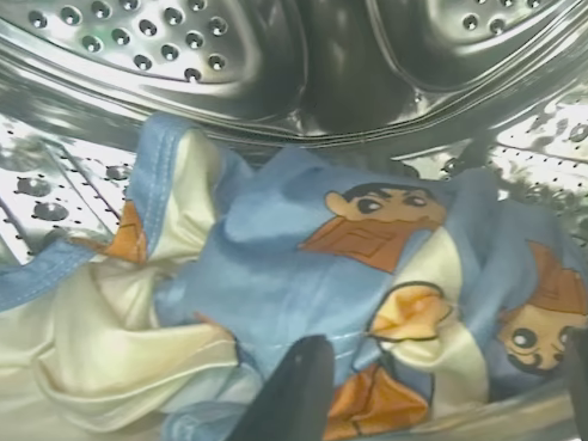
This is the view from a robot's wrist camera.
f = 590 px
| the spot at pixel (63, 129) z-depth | 37.0 centimeters |
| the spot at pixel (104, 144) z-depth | 37.3 centimeters |
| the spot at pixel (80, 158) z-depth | 36.2 centimeters |
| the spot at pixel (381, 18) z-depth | 33.8 centimeters |
